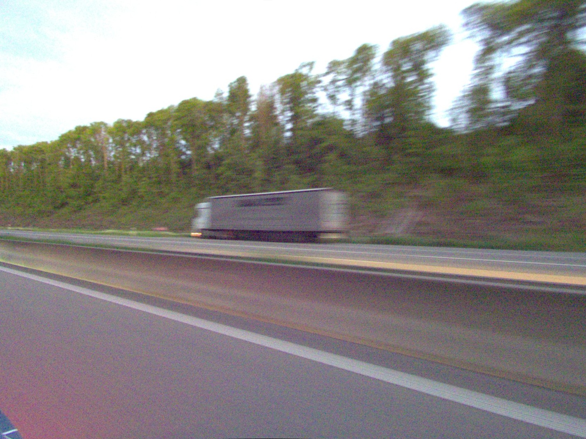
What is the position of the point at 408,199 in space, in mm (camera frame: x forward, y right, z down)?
(45329, 13903, -2326)

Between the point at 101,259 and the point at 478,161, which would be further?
the point at 478,161

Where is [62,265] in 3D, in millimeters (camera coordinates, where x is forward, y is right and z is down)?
(10144, -6656, 1276)

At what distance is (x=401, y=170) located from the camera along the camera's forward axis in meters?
51.9

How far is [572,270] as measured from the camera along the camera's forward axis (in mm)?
13114

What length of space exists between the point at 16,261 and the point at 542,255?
2314 centimetres

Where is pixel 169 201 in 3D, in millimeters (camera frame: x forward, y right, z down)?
(75107, -25868, -3791)

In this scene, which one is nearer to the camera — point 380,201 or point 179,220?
point 380,201

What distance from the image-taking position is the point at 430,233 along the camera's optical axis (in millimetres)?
36501

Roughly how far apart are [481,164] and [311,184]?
1015 inches

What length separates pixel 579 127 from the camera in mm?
43905

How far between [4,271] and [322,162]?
56323 mm

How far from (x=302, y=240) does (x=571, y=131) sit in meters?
41.9

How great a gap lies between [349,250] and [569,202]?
24.3m

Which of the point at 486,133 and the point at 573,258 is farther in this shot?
the point at 486,133

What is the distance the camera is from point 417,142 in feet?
173

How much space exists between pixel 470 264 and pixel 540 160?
3611 centimetres

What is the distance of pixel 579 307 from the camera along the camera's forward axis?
3357mm

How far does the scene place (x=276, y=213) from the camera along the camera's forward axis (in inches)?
1175

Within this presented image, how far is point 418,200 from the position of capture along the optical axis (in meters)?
45.0

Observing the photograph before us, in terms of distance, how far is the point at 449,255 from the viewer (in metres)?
18.4

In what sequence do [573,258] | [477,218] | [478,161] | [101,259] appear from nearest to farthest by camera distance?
1. [101,259]
2. [573,258]
3. [477,218]
4. [478,161]

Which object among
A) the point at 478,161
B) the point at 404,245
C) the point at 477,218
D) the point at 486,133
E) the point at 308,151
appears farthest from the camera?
the point at 308,151
